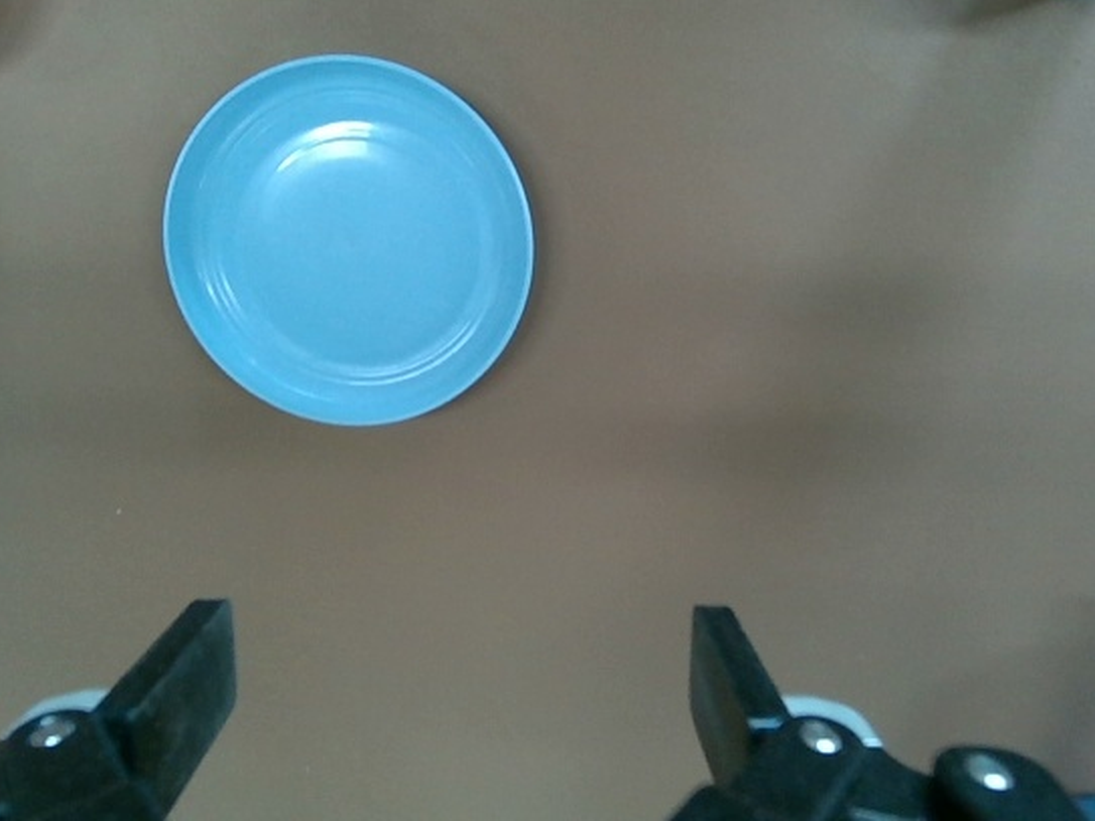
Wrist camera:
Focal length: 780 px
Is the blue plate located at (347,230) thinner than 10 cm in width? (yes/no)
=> no
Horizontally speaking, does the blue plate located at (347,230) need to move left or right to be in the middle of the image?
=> right
